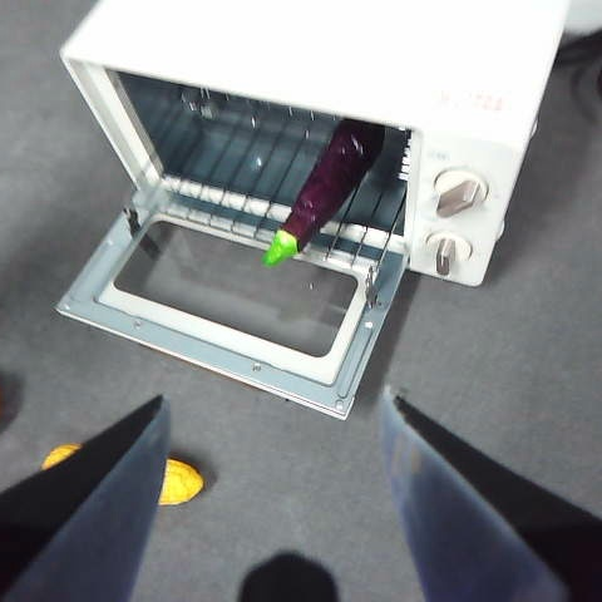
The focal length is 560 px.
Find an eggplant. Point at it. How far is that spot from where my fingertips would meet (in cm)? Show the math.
Where the fingertips would meet: pixel (280, 408), depth ≈ 13.4 cm
Eggplant: pixel (353, 149), depth ≈ 47.0 cm
Ahead = object depth - fingertip depth = 47.0 - 13.4 = 33.6 cm
Right of the fingertips ≈ 6.0 cm
Down from the fingertips ≈ -15.0 cm
Straight-line distance = sqrt(ahead^2 + right^2 + down^2) = sqrt(33.6^2 + 6.0^2 + (-15.0)^2) = 37.3 cm
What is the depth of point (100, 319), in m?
0.521
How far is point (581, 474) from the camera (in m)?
0.444
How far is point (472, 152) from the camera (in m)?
0.368
